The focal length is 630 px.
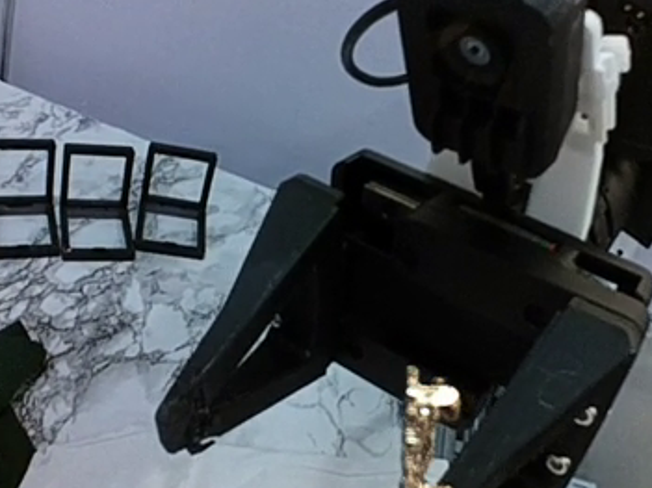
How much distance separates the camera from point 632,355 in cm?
13.1

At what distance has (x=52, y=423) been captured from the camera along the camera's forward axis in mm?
419

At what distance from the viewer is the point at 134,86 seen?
2.607ft

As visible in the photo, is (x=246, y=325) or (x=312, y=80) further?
(x=312, y=80)

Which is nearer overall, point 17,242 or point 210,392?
point 210,392

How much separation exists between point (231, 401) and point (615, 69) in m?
0.128

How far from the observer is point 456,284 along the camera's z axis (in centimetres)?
16.5

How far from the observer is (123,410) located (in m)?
0.448

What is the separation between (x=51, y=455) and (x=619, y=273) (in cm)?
38.4

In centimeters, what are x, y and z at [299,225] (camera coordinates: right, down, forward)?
(-0.7, -0.5, 16.8)

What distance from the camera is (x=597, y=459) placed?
556 mm

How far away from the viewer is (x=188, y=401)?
0.479 ft

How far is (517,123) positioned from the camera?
5.19 inches

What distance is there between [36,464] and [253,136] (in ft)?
1.663

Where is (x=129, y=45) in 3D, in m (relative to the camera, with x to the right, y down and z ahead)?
(-0.259, -0.251, 0.767)

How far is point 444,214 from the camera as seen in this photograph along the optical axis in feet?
0.554

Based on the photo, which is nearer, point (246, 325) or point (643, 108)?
point (246, 325)

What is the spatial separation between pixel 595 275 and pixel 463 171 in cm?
4.8

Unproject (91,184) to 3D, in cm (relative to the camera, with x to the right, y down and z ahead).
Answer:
(-24.8, -6.0, 63.8)

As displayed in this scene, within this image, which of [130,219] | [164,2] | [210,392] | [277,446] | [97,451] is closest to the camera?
[210,392]

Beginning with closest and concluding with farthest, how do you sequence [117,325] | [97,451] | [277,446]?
[97,451] → [277,446] → [117,325]

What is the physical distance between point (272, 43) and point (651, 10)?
598mm

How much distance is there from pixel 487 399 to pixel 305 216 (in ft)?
0.256
